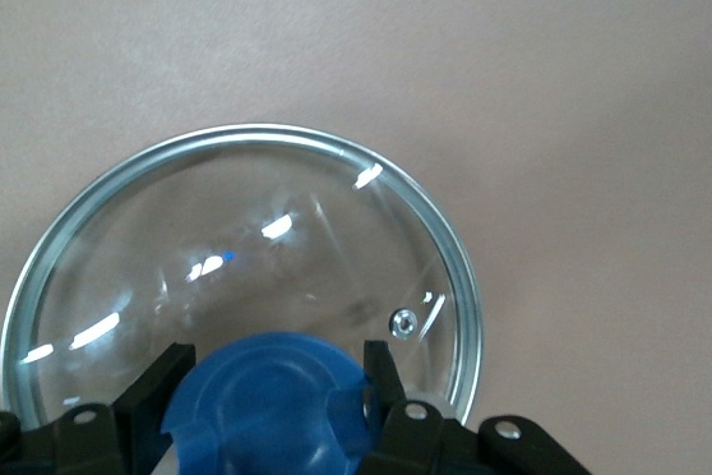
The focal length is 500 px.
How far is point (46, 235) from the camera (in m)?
0.17
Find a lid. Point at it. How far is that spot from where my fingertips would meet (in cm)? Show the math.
Where the fingertips would meet: pixel (276, 363), depth ≈ 16.4 cm
Lid: pixel (229, 234), depth ≈ 18.6 cm
Forward = object depth - fingertip depth = 18.6 - 16.4 = 2.2 cm
Right of the fingertips ≈ -1.9 cm
Down from the fingertips ≈ -4.1 cm
Distance = √(forward² + right² + down²) = √(2.2² + (-1.9)² + (-4.1)²) = 5.0 cm
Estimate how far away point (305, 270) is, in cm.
19.0
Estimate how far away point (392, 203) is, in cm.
19.6
